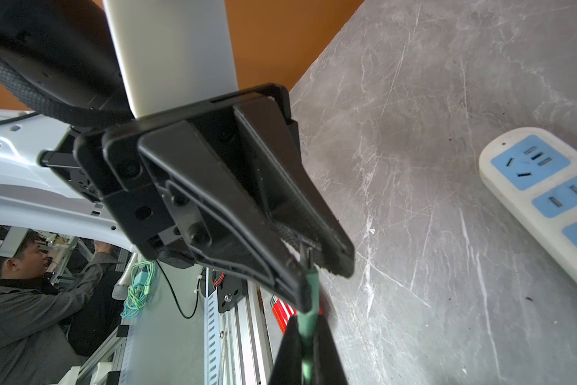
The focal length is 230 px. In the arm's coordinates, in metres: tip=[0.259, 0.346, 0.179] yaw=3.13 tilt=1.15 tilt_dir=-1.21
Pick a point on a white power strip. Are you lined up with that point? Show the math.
White power strip: at (559, 193)
Going straight down, the gripper lands at: (428, 341)
Error right in the picture ≈ 0.115 m
Error up in the picture ≈ 0.080 m
Picture right, in the arm's axes = (cos(yaw), sin(yaw)) = (cos(3.13), sin(3.13)) = (-1.000, 0.012)
Picture up, in the arm's axes = (-sin(yaw), cos(yaw)) = (-0.012, -1.000)
Move = error right · picture right + error up · picture up = 0.115 · (-1.000, 0.012) + 0.080 · (-0.012, -1.000) = (-0.116, -0.079) m
New position = tip + move = (0.259, 0.346) + (-0.116, -0.079) = (0.143, 0.267) m
Distance to move = √((-0.116)² + (-0.079)²) = 0.140 m
Lined up (within 0.02 m)? 0.140 ≥ 0.02, so no
